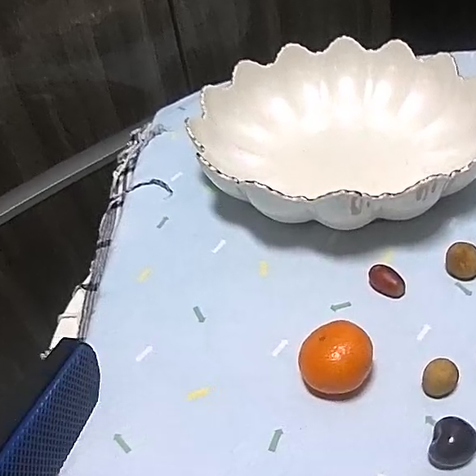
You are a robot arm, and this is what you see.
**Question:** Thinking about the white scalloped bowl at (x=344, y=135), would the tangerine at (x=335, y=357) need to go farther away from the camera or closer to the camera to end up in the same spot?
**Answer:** farther

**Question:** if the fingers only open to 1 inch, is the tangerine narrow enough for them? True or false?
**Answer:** false

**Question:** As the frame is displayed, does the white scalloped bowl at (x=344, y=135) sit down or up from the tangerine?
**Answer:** up

